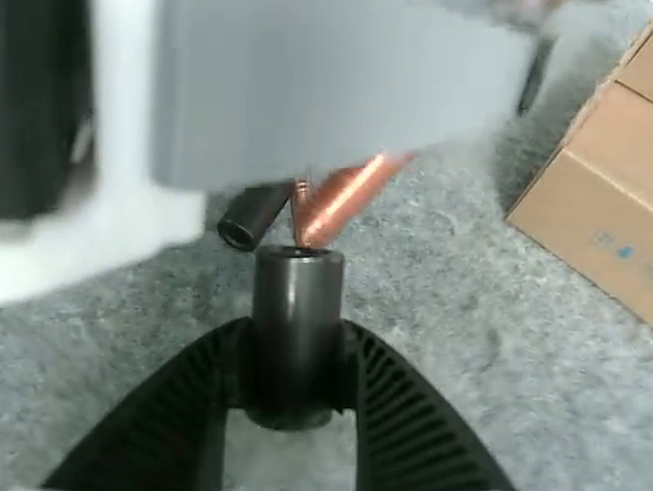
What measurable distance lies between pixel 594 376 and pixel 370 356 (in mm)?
153

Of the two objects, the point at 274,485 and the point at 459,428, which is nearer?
the point at 459,428

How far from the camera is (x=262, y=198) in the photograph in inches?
9.04

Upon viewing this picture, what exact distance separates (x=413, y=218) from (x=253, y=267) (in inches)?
3.05

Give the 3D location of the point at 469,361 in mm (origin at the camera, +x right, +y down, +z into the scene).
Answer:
(56, 45, 221)

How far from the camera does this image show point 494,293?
0.241 m

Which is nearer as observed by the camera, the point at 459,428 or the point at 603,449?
the point at 459,428

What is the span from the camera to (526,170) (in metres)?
0.286

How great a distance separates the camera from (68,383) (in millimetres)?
189

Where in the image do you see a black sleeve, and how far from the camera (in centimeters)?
(297, 302), 11.7 centimeters

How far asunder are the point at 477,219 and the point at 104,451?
8.27 inches

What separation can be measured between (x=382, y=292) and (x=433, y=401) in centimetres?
13.1

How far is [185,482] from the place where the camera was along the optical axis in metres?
0.080

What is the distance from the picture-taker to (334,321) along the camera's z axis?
0.123m

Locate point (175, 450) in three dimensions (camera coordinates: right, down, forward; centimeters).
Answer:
(-2.3, 3.1, 8.6)

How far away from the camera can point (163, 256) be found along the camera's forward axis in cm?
22.1

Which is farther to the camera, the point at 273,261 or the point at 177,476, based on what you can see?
the point at 273,261

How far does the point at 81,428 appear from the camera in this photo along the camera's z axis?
0.182 m
